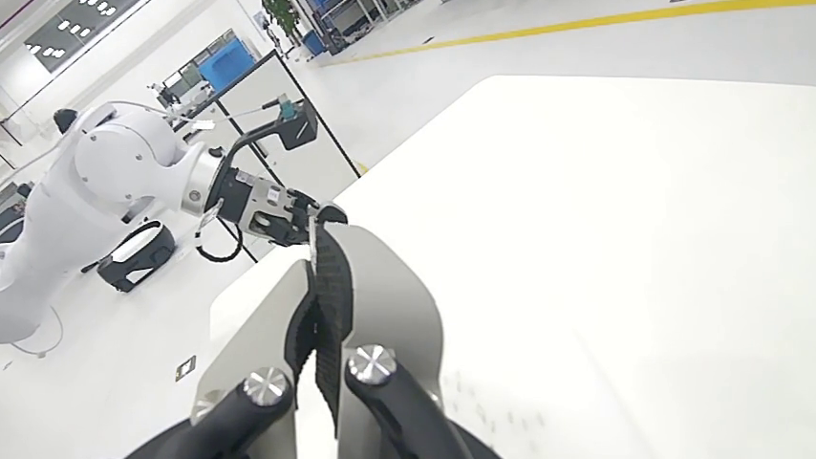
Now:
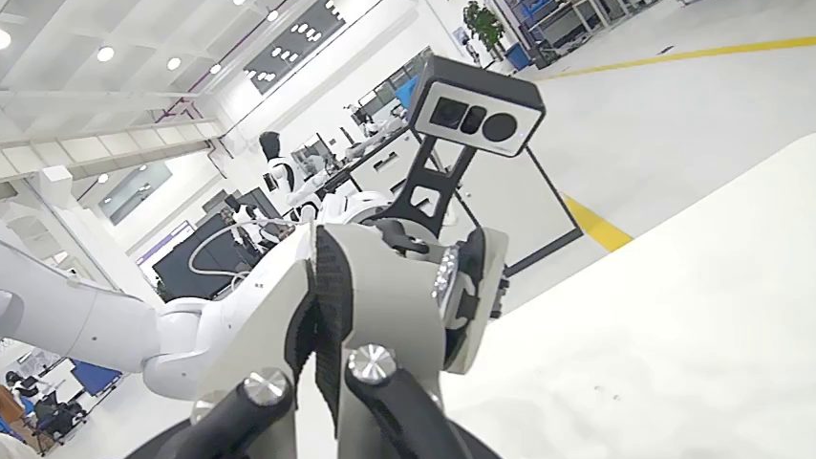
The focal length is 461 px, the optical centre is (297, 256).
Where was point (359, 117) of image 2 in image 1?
[165, 97]
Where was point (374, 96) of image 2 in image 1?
[179, 77]
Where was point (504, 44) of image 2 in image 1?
[301, 30]
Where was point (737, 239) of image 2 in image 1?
[433, 151]
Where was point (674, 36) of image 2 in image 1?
[434, 29]
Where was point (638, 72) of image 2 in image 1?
[405, 58]
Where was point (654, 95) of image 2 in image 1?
[417, 77]
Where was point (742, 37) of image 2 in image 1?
[478, 30]
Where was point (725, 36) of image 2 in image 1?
[467, 29]
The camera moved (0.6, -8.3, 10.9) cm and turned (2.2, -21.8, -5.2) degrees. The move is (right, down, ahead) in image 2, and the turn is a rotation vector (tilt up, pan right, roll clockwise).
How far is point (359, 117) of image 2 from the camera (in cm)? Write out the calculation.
Match in image 1: (165, 97)
Lens distortion: small
Without the rotation = (165, 97) rotated by (-2.2, 21.8, 5.2) degrees = (358, 118)
Disparity in x = 358 - 359 = -1 px, too small to triangulate
Depth ~ 580.4 cm
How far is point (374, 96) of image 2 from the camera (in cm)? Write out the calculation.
Match in image 1: (179, 77)
Lens distortion: small
Without the rotation = (179, 77) rotated by (-2.2, 21.8, 5.2) degrees = (373, 98)
Disparity in y = 98 - 96 = 2 px, too small to triangulate
Depth ~ 600.3 cm
